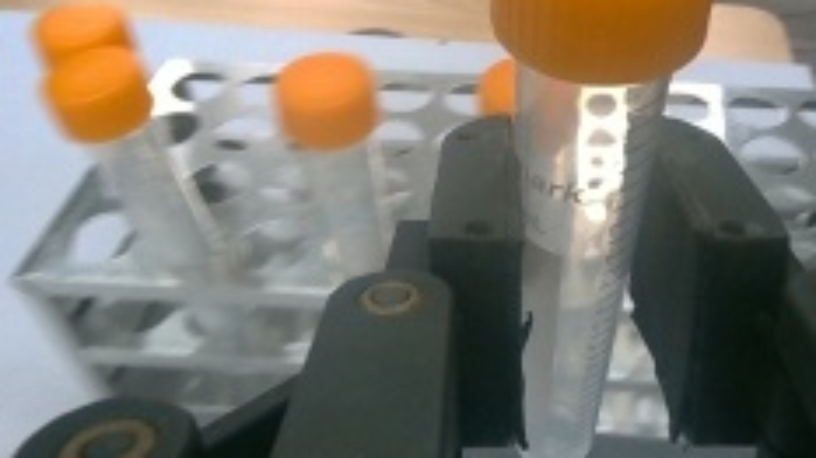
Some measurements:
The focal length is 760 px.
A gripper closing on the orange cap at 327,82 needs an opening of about 2.1 cm.
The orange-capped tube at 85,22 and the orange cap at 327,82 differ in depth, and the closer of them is the orange cap.
